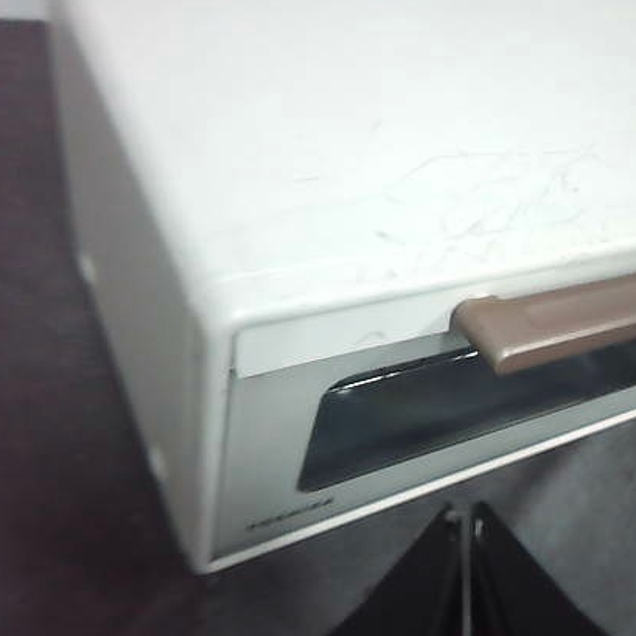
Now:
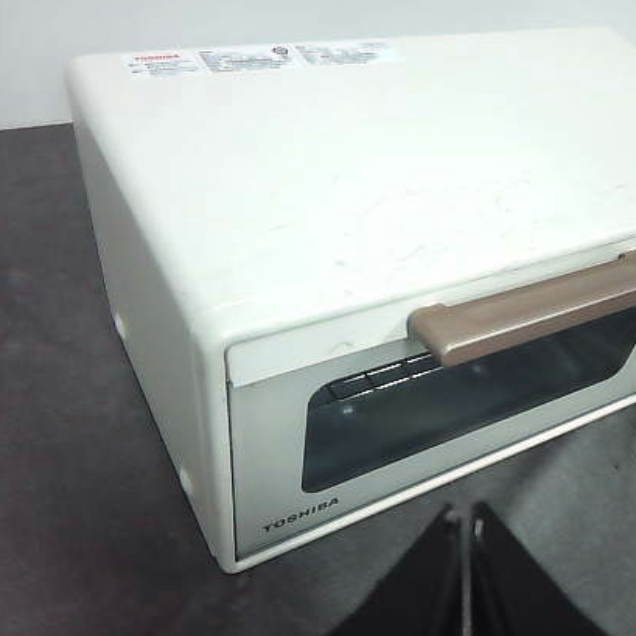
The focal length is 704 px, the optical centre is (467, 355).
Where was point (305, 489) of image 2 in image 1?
[300, 488]
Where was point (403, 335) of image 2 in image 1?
[444, 328]
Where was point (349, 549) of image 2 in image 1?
[335, 550]
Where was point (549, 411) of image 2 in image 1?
[570, 416]
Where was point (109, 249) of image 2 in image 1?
[85, 180]
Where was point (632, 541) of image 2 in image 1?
out of view
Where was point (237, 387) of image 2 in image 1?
[242, 378]
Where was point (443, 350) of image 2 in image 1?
[499, 354]
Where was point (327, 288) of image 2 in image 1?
[366, 265]
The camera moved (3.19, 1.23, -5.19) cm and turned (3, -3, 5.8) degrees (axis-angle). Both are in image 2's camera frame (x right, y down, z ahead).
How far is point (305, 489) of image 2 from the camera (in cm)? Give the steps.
In image 1: (300, 488)
Lens distortion: small
With the camera's turn undone = (300, 488) rotated by (-3, 3, -5.8) degrees = (353, 539)
Disparity in y = 539 - 489 = 50 px
Pixels from centre = 539 - 355 = 184 px
Depth = (focal length * move down - pixels from centre * move ahead) / disparity = (704 * 1.23 - 184 * (-5.19)) / 50 = (865.92 - (-954.96)) / 50 = 1820.88 / 50 = 36.4 cm
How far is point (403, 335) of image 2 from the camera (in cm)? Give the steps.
In image 1: (444, 328)
Lens distortion: small
With the camera's turn undone = (444, 328) rotated by (-3, 3, -5.8) degrees = (480, 365)
Disparity in x = 480 - 403 = 77 px
Pixels from centre = 480 - 467 = 13 px
Depth = (focal length * move right - pixels from centre * move ahead) / disparity = (704 * 3.19 - 13 * (-5.19)) / 77 = (2245.76 - (-67.47)) / 77 = 2313.23 / 77 = 30.0 cm
